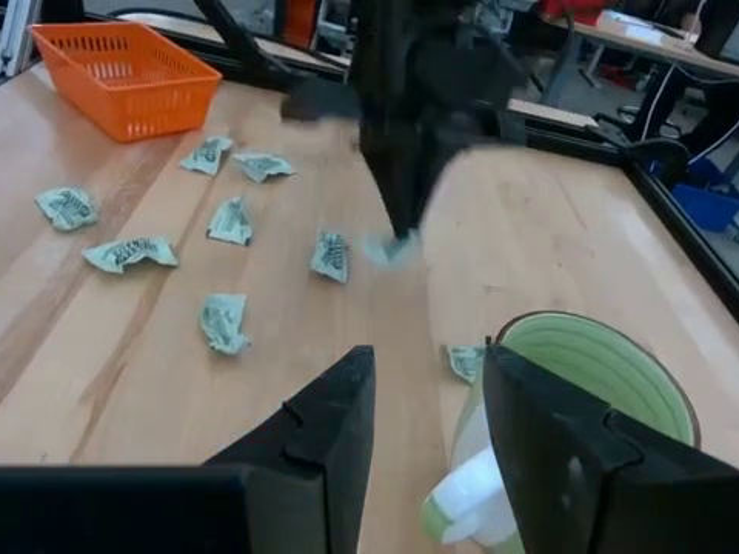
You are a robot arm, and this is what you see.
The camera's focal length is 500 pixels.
In the wrist camera image, does the basket seen at [150, 90] need to be moved right or left to be at the cup?

right

From what you can see on screen, is the basket seen at [150, 90] up or down from the cup?

up

camera-relative depth of the cup versus the basket seen at [150, 90]: closer or farther?

closer

